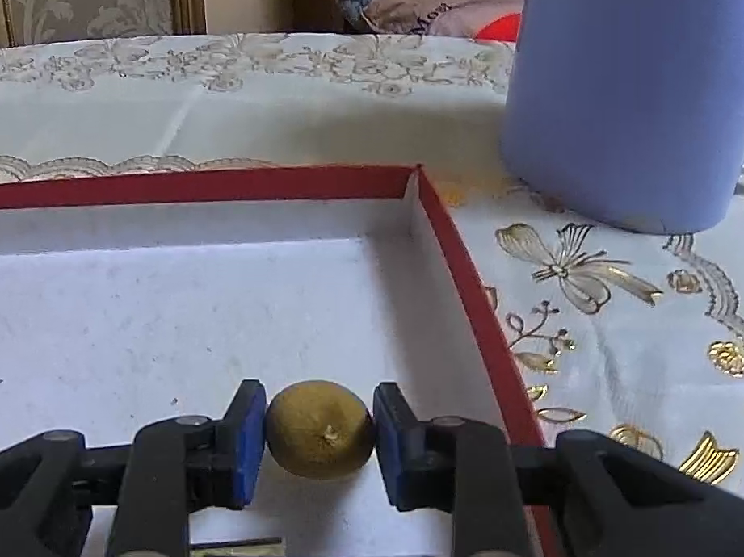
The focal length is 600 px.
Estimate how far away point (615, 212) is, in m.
0.280
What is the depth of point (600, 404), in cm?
19.0
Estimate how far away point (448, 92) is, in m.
0.420
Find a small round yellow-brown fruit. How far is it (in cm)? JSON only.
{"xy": [318, 437], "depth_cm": 12.5}
